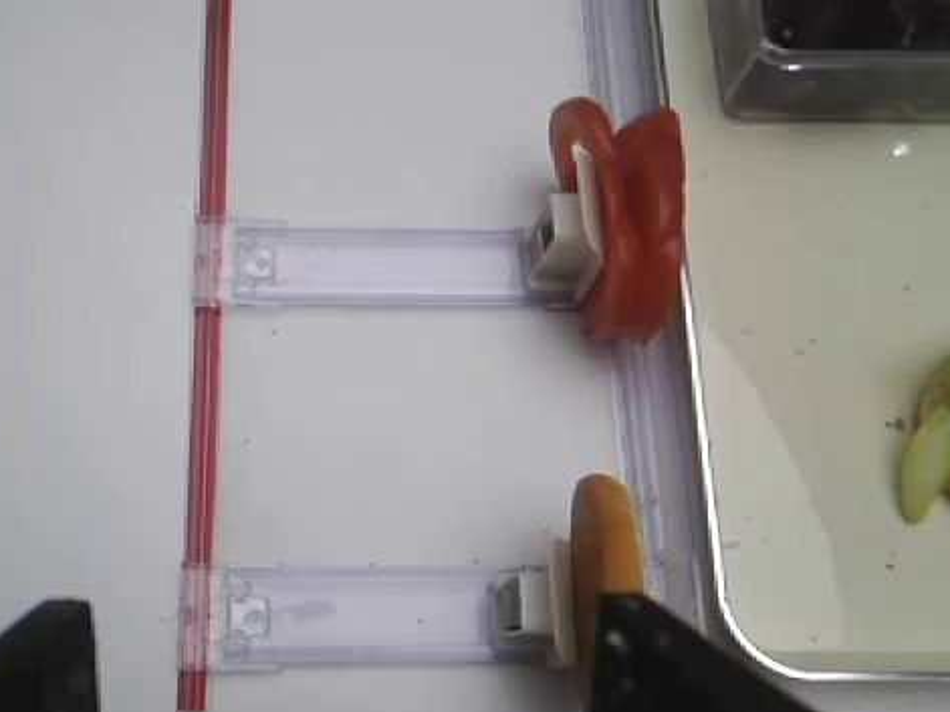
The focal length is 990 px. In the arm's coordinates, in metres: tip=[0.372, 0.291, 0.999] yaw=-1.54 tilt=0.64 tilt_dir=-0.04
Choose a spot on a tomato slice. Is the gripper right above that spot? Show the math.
Tomato slice: pixel (640, 162)
Spot straight below the gripper: (300, 688)
Gap right in the picture ≈ 0.117 m
Gap up in the picture ≈ 0.177 m
Picture right, in the arm's axes = (cos(yaw), sin(yaw)) = (cos(-1.54), sin(-1.54)) = (0.031, -1.000)
Picture up, in the arm's axes = (-sin(yaw), cos(yaw)) = (1.000, 0.031)
Move = gap right × picture right + gap up × picture up = 0.117 × (0.031, -1.000) + 0.177 × (1.000, 0.031) = (0.181, -0.112) m
Target = tip + move = (0.372, 0.291) + (0.181, -0.112) = (0.553, 0.179) m
Length of the move = √(0.181² + (-0.112)²) = 0.213 m
Lined up (within 0.02 m)? 0.213 ≥ 0.02, so no
